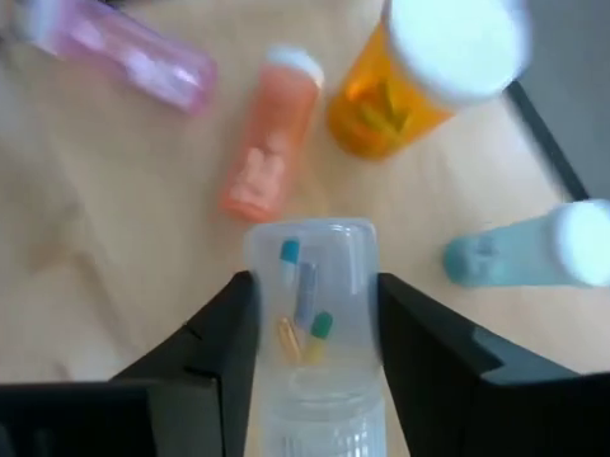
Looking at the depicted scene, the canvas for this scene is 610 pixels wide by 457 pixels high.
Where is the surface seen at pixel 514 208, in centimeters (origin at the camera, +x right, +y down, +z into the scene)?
(9.8, -0.9, 19.6)

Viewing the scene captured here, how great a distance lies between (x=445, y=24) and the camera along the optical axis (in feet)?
0.40

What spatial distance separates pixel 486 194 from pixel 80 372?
0.27 meters

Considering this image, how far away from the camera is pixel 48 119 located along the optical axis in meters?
0.15

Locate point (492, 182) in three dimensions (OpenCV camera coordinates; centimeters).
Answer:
(8.7, -2.2, 19.6)

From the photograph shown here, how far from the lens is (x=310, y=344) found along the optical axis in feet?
0.32

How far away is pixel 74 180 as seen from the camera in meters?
0.15

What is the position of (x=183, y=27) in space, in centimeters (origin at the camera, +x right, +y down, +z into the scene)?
(-5.1, -8.5, 17.0)

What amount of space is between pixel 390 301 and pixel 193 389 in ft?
0.18

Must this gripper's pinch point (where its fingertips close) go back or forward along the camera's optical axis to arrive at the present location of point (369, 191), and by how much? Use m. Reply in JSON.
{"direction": "forward", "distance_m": 0.069}

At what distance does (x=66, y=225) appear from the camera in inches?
10.90

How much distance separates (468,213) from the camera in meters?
0.19

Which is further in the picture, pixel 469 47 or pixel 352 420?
pixel 469 47

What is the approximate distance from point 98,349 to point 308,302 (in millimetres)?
229

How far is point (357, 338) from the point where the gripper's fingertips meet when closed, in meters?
0.01

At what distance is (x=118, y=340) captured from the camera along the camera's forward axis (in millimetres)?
273

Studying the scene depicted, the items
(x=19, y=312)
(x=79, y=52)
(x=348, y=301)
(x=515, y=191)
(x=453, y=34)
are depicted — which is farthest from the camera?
(x=19, y=312)

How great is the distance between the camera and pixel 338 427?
0.10 metres

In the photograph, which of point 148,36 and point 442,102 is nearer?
point 442,102

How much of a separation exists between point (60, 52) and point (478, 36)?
147mm

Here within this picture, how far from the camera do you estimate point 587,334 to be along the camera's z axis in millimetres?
195

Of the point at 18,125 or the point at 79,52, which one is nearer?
the point at 79,52

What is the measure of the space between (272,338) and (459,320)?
0.140ft

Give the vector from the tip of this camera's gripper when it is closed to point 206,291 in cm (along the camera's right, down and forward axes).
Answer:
(-4.2, 0.6, 4.4)

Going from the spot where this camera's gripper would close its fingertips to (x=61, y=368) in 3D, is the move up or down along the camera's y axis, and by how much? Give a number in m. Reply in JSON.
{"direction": "down", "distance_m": 0.074}

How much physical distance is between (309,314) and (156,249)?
0.08 metres

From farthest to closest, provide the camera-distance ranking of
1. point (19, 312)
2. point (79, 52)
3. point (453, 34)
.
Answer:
1. point (19, 312)
2. point (79, 52)
3. point (453, 34)
